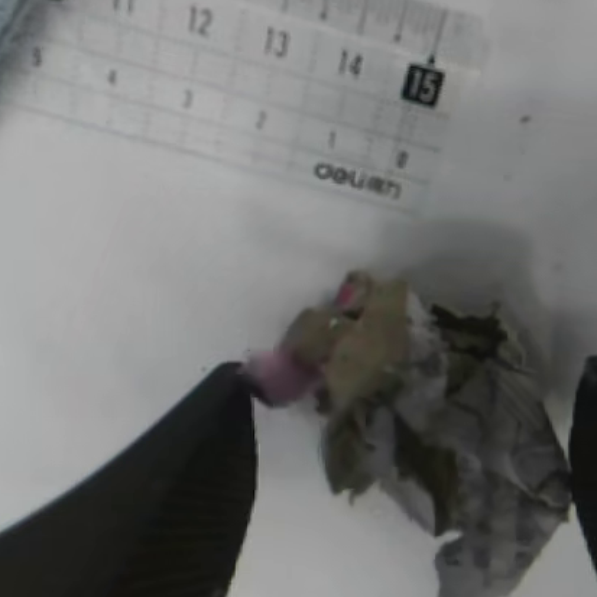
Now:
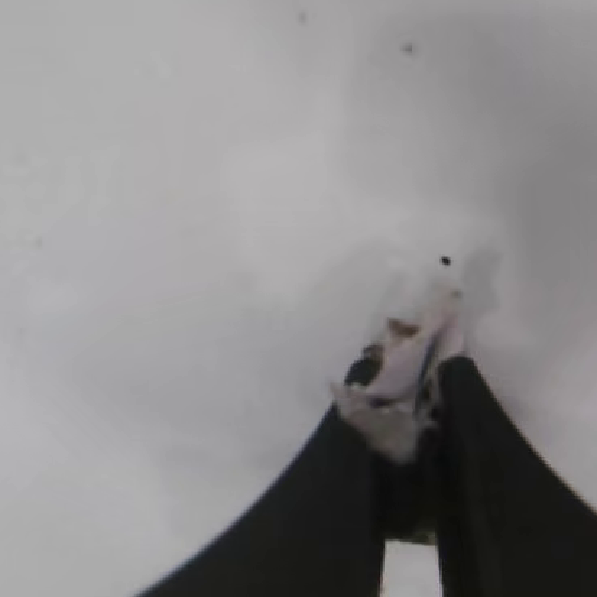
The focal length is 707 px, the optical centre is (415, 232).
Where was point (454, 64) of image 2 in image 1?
out of view
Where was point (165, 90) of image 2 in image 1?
out of view
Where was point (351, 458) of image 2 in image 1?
on the gripper
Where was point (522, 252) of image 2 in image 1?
out of view
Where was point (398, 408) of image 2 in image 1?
moved
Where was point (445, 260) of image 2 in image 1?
out of view
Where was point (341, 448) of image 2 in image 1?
on the gripper
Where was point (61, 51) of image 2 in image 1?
out of view
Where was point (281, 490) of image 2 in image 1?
on the gripper
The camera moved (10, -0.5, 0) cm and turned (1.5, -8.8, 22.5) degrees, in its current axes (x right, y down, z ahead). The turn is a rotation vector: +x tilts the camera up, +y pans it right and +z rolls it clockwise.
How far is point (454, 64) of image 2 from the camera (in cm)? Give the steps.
Same point in image 1: out of view, so can't triangulate
Estimated depth ~ 10.0 cm
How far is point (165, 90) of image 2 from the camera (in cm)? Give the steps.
Same point in image 1: out of view, so can't triangulate
Estimated depth ~ 10.2 cm
